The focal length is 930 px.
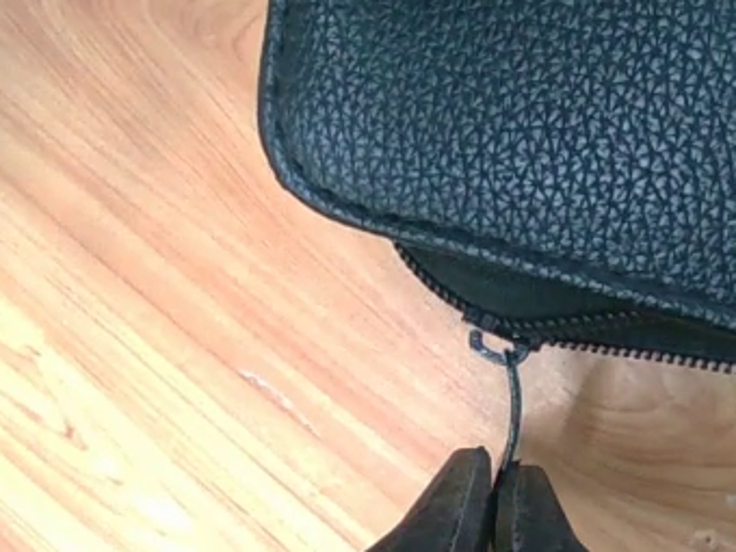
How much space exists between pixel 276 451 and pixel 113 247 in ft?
0.17

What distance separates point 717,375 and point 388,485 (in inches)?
2.48

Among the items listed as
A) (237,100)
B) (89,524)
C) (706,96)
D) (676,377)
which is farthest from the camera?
(89,524)

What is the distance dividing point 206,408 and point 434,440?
49 mm

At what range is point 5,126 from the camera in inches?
8.08

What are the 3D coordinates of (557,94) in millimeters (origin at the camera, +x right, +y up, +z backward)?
(25, 23, -120)

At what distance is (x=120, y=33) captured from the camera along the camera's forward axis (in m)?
0.19

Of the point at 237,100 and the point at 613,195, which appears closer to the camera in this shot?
the point at 613,195

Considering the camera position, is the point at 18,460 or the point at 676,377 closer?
the point at 676,377

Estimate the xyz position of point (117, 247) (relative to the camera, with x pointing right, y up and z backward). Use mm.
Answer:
(-47, 5, -193)

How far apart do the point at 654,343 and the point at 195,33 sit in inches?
4.00

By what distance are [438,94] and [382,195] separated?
16mm

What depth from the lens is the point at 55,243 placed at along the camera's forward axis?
201mm

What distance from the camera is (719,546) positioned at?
0.14 m

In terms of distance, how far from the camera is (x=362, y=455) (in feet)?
0.55

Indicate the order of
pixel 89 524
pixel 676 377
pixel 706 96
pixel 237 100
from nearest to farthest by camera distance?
pixel 706 96 → pixel 676 377 → pixel 237 100 → pixel 89 524

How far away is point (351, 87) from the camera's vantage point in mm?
137

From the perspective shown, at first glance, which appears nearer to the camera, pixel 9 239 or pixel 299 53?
pixel 299 53

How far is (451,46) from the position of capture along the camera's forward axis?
0.419 feet

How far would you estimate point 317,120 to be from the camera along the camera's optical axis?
14.1cm

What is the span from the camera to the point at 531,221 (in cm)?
12.2

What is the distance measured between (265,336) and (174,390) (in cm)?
2.5

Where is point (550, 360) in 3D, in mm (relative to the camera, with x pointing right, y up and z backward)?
(30, -14, -147)
